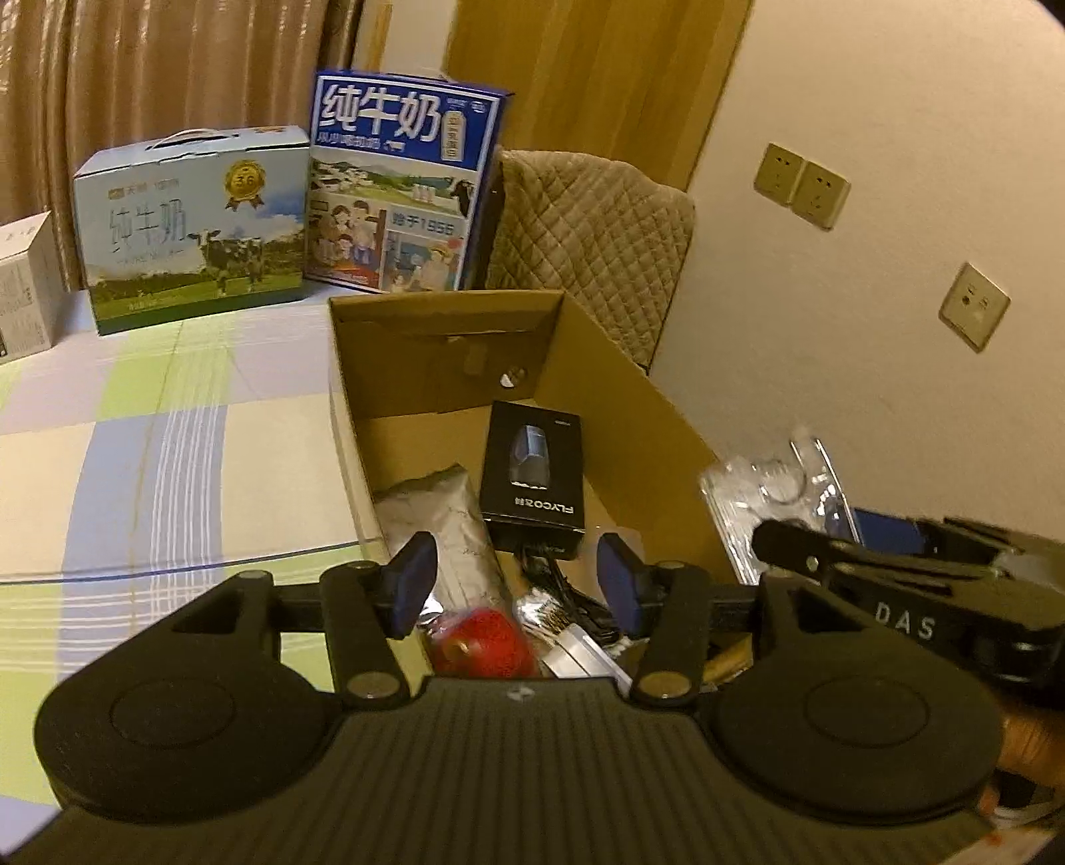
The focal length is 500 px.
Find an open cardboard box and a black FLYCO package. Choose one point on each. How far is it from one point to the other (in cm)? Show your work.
Open cardboard box: at (639, 393), depth ≈ 36.4 cm
Black FLYCO package: at (536, 473), depth ≈ 37.6 cm
Offset across the image ≈ 9.7 cm
Depth offset = 37.6 - 36.4 = 1.2 cm
Distance = sqrt(offset across the image^2 + depth offset^2) = sqrt(9.7^2 + 1.2^2) = 9.8 cm
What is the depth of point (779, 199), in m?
0.663
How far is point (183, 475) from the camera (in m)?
0.341
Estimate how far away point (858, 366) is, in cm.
60.2
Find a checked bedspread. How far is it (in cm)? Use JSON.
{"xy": [167, 453], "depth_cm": 35.0}
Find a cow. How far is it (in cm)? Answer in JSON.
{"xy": [227, 253], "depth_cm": 46.2}
